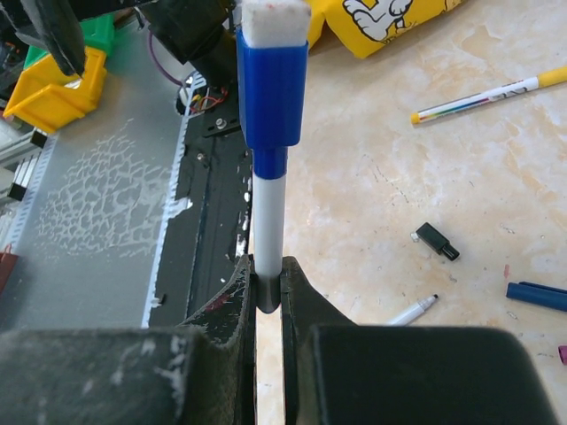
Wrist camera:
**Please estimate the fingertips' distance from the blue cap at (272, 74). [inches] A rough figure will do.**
4 inches.

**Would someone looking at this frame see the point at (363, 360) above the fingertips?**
No.

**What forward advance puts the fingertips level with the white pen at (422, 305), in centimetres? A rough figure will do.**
3 centimetres.

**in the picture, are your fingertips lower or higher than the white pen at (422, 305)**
Higher.

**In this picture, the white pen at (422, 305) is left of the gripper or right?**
Right.

